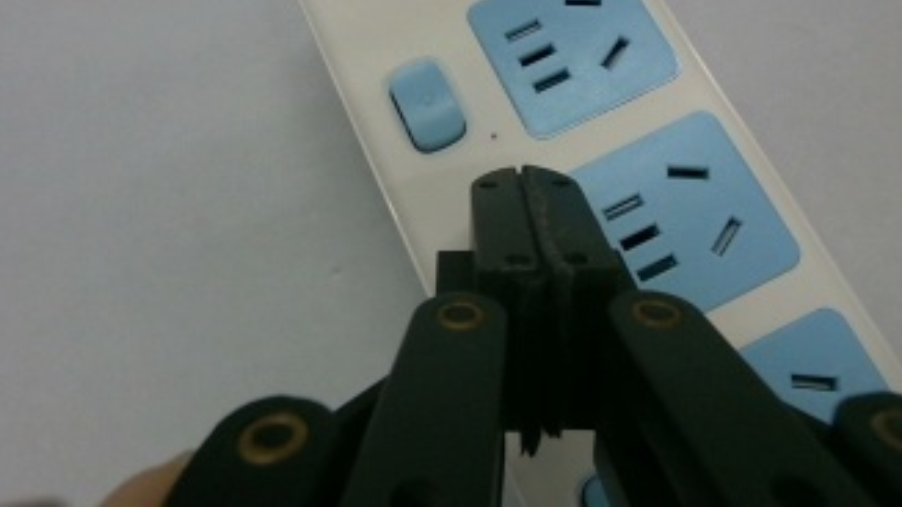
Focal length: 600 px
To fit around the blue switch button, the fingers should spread 11mm.
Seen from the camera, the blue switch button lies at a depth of 120mm.
